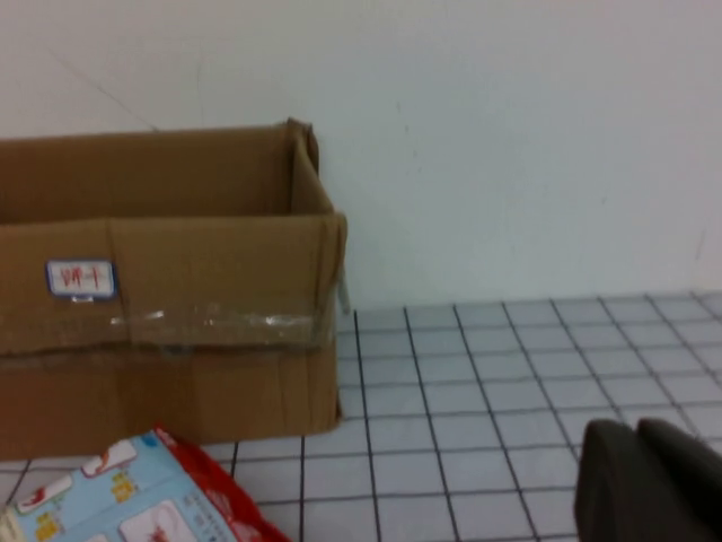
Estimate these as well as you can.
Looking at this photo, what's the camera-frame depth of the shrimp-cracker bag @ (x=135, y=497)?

From the viewpoint of this photo, the shrimp-cracker bag @ (x=135, y=497) is 0.37 m away.

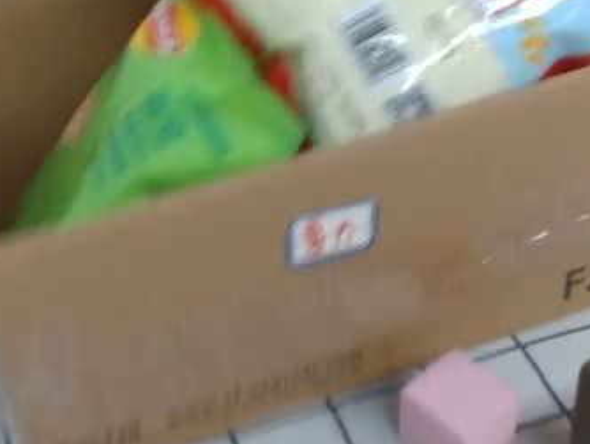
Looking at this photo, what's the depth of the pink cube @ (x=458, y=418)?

From the viewpoint of this photo, the pink cube @ (x=458, y=418) is 0.45 m away.

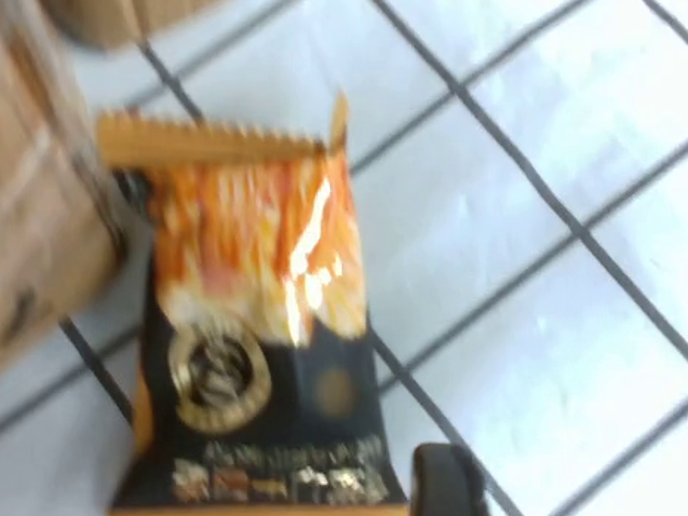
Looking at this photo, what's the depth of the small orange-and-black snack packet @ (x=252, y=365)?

From the viewpoint of this photo, the small orange-and-black snack packet @ (x=252, y=365) is 0.17 m away.

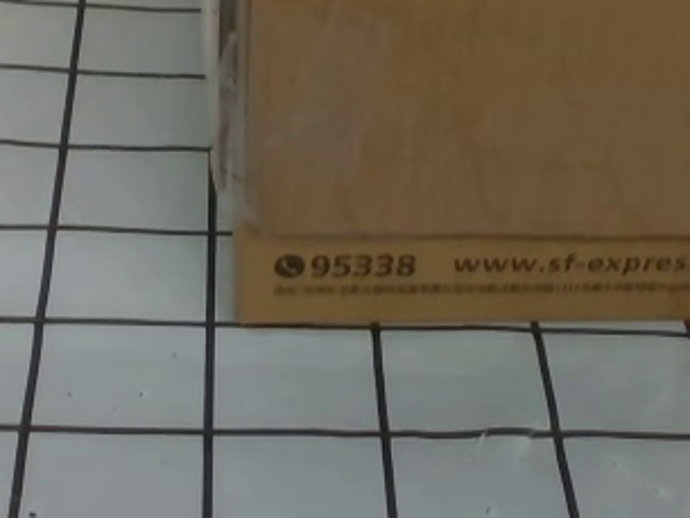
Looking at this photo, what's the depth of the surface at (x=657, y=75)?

From the viewpoint of this photo, the surface at (x=657, y=75) is 0.34 m away.

